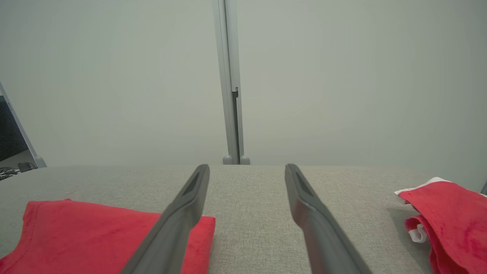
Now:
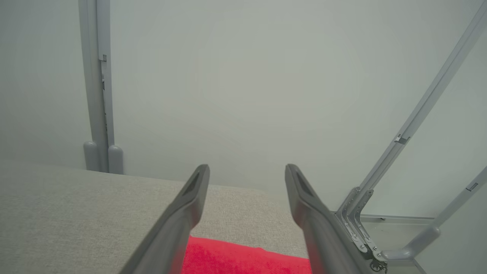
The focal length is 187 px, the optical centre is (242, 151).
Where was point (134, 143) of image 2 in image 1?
[258, 152]
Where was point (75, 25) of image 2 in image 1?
[216, 71]
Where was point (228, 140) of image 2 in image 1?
[341, 135]
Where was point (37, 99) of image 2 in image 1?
[192, 130]
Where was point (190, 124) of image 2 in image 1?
[303, 126]
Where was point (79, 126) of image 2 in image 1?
[220, 144]
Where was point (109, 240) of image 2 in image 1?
hidden
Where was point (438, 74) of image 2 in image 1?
out of view
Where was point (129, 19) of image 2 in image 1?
[252, 55]
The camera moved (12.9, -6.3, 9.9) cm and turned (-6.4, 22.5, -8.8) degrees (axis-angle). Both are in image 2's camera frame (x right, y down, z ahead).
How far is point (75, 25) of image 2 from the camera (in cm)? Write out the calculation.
In image 1: (216, 71)
Lens distortion: too large to triangulate
Depth by eye ≈ 42.9 cm
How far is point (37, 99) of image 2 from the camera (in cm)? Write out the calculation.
In image 1: (192, 130)
Lens distortion: too large to triangulate
Depth by eye ≈ 48.8 cm
